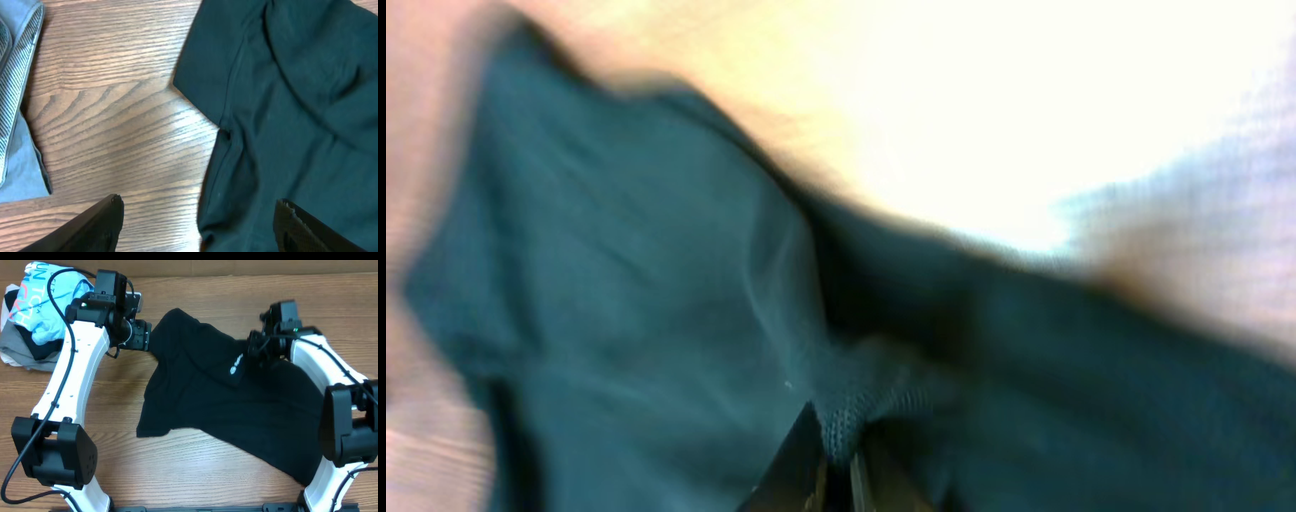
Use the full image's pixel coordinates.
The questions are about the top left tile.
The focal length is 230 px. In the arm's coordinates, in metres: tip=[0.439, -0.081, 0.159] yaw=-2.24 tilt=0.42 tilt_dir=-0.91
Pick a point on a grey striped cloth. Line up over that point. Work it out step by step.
Grey striped cloth: at (3, 105)
Where the gripper would land: (184, 148)
Offset right in the image ≈ -0.165 m
Offset up in the image ≈ 0.046 m
Image right, in the arm's axes = (cos(yaw), sin(yaw)) = (cos(-2.24), sin(-2.24)) = (-0.620, -0.784)
Image up, in the arm's axes = (-sin(yaw), cos(yaw)) = (0.784, -0.620)
Move = offset right × image right + offset up × image up = -0.165 × (-0.620, -0.784) + 0.046 × (0.784, -0.620) = (0.138, 0.101) m
Goal = tip + move = (0.439, -0.081) + (0.138, 0.101) = (0.577, 0.020) m
Length of the move = √(0.138² + 0.101²) = 0.171 m
Lined up already (within 0.02 m)? 0.171 ≥ 0.02, so no
